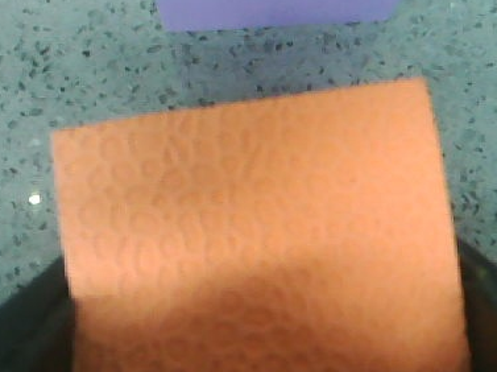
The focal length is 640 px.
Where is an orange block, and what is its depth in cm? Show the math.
Position in the image: (260, 247)
Opposite edges: (75, 300), (459, 277)
Size in pixels = sqrt((459 - 75)^2 + (300 - 277)^2) = 385 px
Physical size: about 5.6 cm
Distance = focal length * physical size / size in pixels = 640 * 5.6 / 385 = 9.3 cm
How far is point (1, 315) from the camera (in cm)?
8.8
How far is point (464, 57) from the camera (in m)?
0.171
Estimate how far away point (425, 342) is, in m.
0.094
